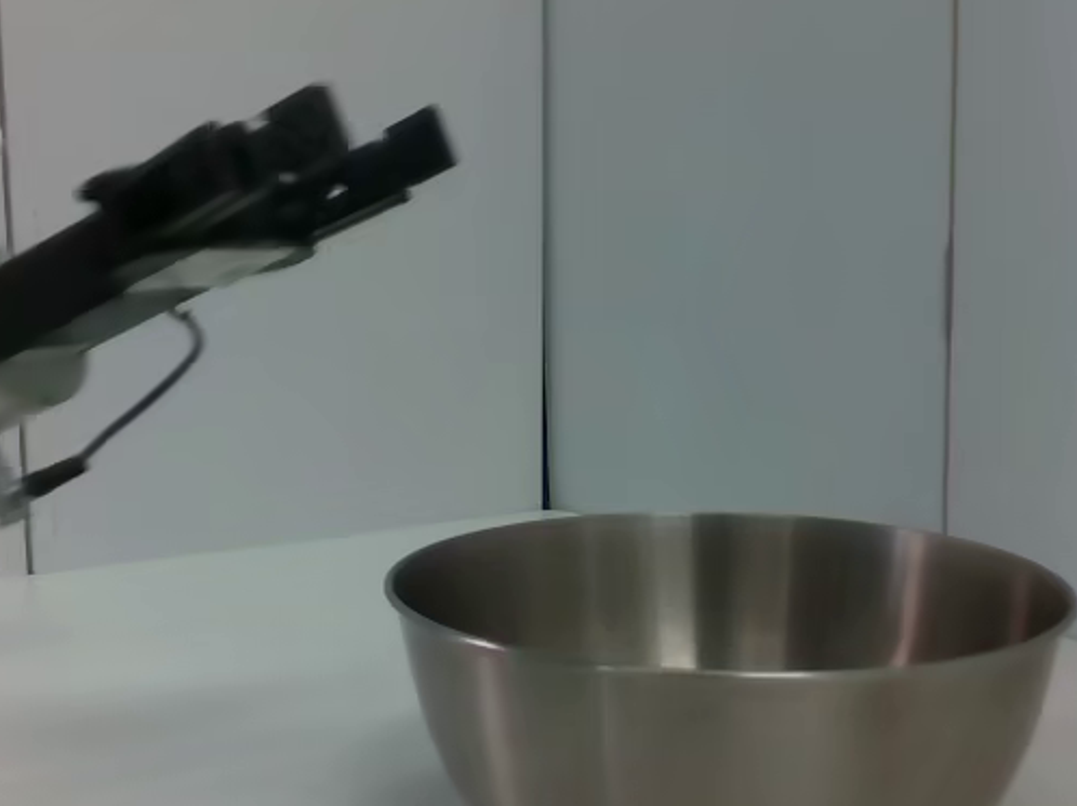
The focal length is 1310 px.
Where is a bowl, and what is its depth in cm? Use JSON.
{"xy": [729, 703], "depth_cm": 34.4}
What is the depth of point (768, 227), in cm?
84.0
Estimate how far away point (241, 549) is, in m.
0.958
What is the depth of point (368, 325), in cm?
100.4
